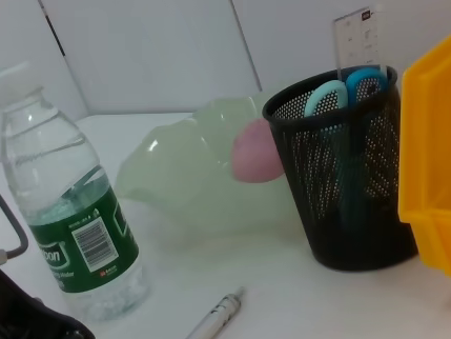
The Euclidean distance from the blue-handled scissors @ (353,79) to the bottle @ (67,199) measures 19.1 centimeters.
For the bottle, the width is 5.8 centimeters.
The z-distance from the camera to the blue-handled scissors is 35.1 centimeters.
